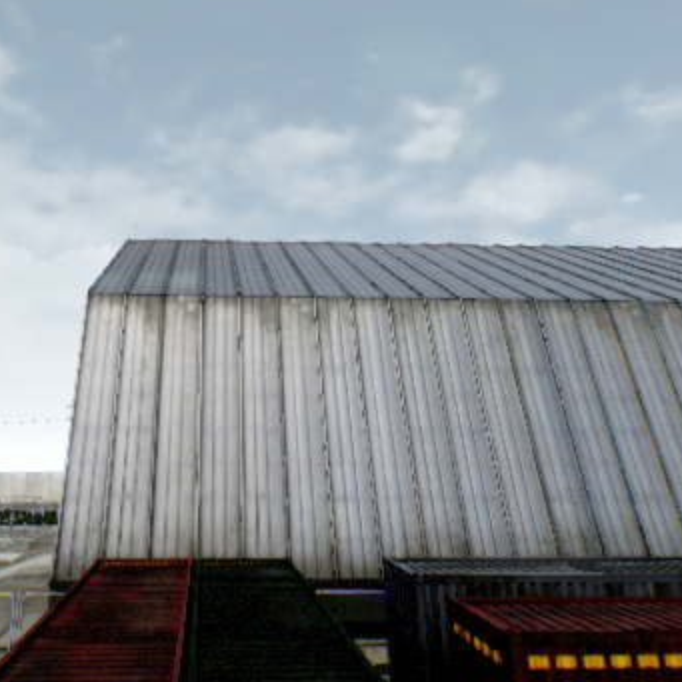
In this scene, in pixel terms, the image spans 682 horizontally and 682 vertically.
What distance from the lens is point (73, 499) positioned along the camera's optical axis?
67.6 ft

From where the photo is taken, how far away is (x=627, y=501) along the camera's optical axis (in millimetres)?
24444

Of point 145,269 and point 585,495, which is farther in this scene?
point 145,269

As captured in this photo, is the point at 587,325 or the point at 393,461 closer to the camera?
the point at 393,461

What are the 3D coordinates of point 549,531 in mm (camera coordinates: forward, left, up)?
(23501, -6443, -5891)

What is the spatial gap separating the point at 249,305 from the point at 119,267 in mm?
7788

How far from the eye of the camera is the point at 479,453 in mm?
24012

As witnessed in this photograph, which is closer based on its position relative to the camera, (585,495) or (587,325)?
(585,495)

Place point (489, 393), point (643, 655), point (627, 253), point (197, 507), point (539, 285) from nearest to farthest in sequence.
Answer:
point (643, 655)
point (197, 507)
point (489, 393)
point (539, 285)
point (627, 253)

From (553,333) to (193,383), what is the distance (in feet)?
45.4

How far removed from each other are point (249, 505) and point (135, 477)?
12.6 feet

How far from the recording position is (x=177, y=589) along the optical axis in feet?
48.1

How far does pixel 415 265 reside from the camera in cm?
3245

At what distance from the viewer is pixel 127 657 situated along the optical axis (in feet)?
32.4

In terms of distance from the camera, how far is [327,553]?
2173 cm

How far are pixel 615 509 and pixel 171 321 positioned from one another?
16337 mm

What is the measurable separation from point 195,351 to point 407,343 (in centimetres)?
793

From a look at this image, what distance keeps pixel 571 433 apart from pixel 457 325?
17.1 feet

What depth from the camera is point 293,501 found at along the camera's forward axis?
22.1 m

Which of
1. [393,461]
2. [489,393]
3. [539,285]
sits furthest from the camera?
[539,285]

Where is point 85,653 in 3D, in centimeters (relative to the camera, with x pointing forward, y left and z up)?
(998, 390, -462)

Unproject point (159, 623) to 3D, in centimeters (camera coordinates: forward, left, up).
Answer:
(1189, 330, -490)

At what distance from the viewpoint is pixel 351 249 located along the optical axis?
35.9 m
